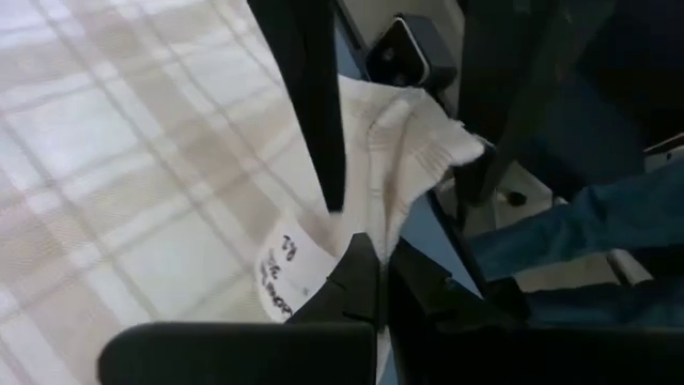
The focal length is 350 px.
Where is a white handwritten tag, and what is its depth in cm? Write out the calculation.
Location: (295, 265)
Opposite edges: (259, 297), (313, 241)
Size in pixels = √((313 - 259)² + (297 - 241)²) = 78 px
True size ≈ 3.6 cm
Distance from the camera = focal length × true size / size in pixels = 350 × 3.6 / 78 = 16.2 cm
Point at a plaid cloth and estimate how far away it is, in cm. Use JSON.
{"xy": [157, 169], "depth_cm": 16.3}
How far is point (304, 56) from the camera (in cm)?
7.9
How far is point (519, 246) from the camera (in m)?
0.92
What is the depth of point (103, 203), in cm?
14.7
